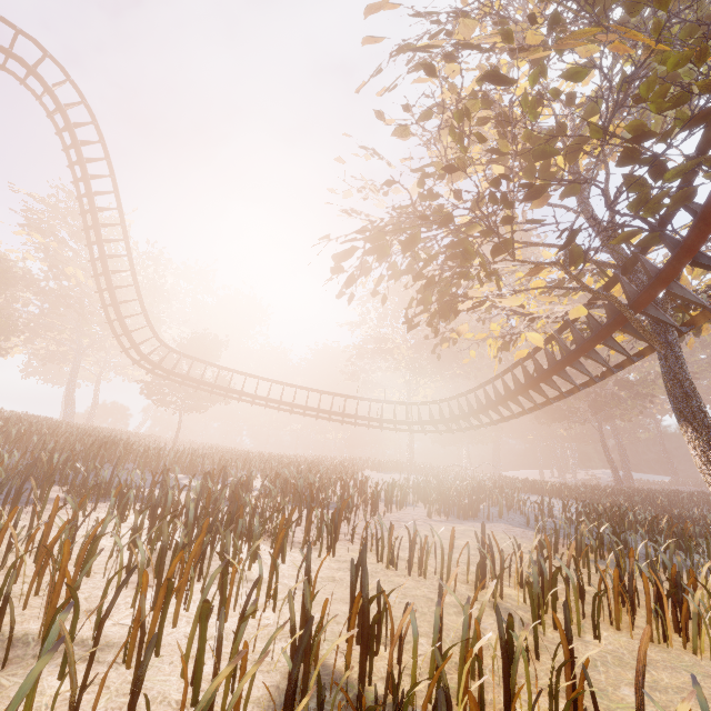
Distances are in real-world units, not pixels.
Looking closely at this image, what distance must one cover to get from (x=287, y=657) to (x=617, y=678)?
4378 mm

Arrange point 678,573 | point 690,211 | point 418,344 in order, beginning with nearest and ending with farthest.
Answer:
point 678,573 < point 690,211 < point 418,344

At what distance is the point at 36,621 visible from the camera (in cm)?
429

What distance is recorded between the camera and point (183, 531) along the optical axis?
19.9ft

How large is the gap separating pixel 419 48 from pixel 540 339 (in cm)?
822

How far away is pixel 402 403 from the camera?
24.7 meters

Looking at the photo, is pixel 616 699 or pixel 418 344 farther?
pixel 418 344

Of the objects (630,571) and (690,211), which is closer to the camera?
(630,571)

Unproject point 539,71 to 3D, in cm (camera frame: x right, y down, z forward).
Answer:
(307, -475, 595)

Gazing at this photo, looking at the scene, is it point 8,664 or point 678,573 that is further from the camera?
point 678,573

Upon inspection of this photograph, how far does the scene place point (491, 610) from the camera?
6.12 meters

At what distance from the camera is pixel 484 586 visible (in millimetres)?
7051

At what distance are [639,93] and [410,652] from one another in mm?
9908

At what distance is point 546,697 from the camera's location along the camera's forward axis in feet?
13.1

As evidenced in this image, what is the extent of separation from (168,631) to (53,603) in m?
1.31

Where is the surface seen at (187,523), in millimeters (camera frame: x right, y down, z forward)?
(-3233, 3233, 6828)

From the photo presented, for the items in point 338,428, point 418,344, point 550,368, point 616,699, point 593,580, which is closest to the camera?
point 616,699

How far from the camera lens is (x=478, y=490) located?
51.7 feet

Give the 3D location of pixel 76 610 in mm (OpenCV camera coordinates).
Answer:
(-2758, 2517, 3510)

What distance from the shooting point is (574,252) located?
341 inches

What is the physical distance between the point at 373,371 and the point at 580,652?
38710 millimetres

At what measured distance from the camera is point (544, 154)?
782cm

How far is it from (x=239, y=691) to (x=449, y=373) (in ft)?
140
